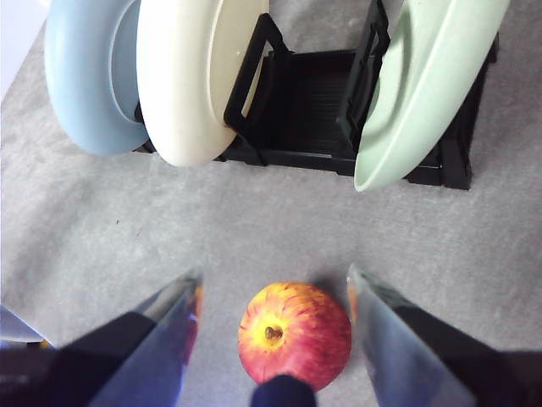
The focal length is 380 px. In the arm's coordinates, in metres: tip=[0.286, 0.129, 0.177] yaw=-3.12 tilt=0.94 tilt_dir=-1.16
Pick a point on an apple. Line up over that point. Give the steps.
Apple: at (295, 335)
Where the gripper would land: (384, 339)
Gap right in the picture ≈ -0.039 m
Gap up in the picture ≈ -0.004 m
Picture right, in the arm's axes = (cos(yaw), sin(yaw)) = (cos(-3.12), sin(-3.12)) = (-1.000, -0.022)
Picture up, in the arm's axes = (-sin(yaw), cos(yaw)) = (0.022, -1.000)
Move = gap right × picture right + gap up × picture up = -0.039 × (-1.000, -0.022) + (-0.004) × (0.022, -1.000) = (0.039, 0.005) m
Goal = tip + move = (0.286, 0.129) + (0.039, 0.005) = (0.325, 0.134) m
Length of the move = √(0.039² + 0.005²) = 0.039 m
Lined up already (within 0.02 m)? 0.039 ≥ 0.02, so no
